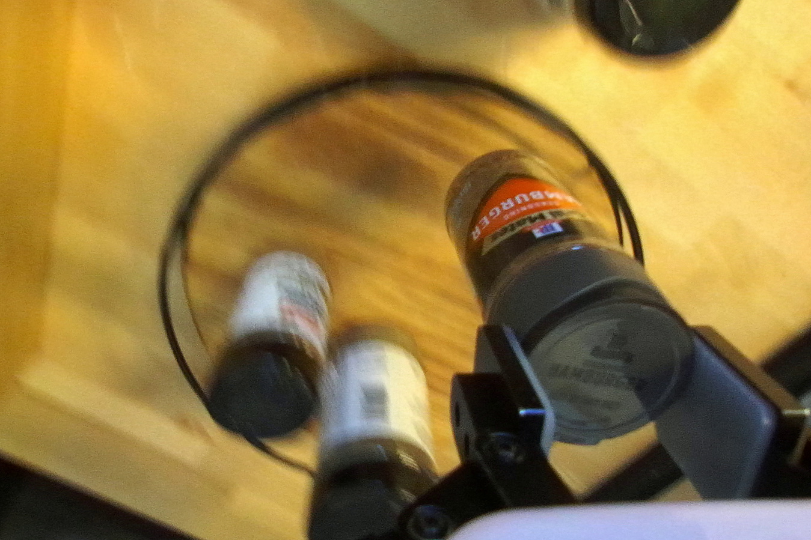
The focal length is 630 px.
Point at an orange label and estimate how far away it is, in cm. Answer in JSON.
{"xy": [528, 204], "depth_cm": 19.2}
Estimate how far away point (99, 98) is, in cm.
31.1
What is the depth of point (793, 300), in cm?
35.7
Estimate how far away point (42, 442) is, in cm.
44.5
